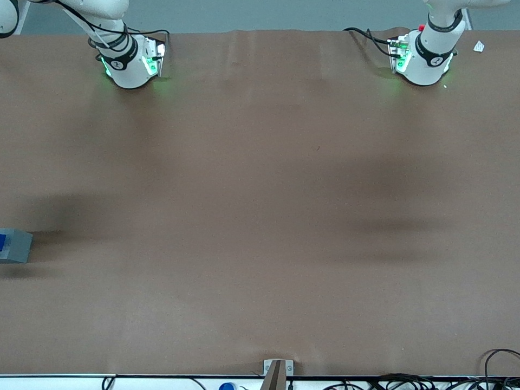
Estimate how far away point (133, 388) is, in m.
0.963
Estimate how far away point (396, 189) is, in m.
1.133
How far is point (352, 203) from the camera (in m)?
1.125
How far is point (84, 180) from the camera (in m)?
1.174
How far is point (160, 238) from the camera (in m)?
1.101
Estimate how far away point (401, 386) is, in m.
0.946
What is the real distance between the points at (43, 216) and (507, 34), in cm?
176.3
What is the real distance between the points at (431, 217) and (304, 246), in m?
0.406
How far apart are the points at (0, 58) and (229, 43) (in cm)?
87.2
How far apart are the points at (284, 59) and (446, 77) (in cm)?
58.7
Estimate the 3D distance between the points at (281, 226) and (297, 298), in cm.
22.1
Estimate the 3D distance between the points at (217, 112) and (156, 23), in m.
1.630
